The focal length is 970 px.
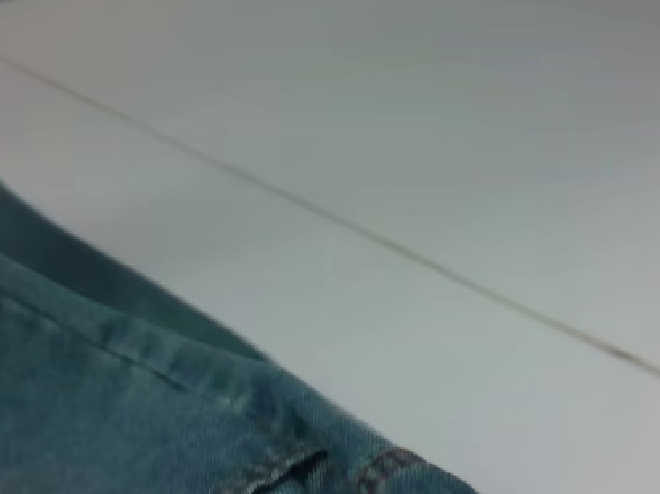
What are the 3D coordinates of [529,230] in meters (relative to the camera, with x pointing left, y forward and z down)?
(-0.114, 0.555, -0.010)

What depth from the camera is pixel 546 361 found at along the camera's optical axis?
0.45 m

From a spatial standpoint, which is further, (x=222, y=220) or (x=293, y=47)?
(x=293, y=47)

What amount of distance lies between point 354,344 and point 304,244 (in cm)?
9.8

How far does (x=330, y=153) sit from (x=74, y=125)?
0.609 feet

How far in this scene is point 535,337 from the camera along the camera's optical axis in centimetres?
46.4

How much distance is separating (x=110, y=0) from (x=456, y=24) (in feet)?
1.09

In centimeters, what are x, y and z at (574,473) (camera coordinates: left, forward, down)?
(-9.7, 38.5, 9.0)

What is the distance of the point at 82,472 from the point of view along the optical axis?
1.215ft

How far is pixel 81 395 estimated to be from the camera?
409 mm

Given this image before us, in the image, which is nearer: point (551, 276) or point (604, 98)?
point (551, 276)

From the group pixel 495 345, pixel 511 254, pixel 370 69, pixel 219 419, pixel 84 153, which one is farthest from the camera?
pixel 370 69

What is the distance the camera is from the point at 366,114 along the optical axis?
2.302 ft

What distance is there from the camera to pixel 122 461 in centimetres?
37.5

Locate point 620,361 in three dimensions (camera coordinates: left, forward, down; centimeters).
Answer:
(-13.4, 44.9, 5.3)

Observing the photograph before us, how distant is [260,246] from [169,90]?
0.817 ft

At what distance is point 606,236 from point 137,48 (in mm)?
451

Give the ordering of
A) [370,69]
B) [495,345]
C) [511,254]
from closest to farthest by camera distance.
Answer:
1. [495,345]
2. [511,254]
3. [370,69]

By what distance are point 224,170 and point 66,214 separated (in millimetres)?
104

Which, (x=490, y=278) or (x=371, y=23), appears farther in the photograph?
(x=371, y=23)

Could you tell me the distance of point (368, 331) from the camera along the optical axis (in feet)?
1.54

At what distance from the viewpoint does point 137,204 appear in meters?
0.58

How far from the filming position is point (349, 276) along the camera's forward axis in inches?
20.19
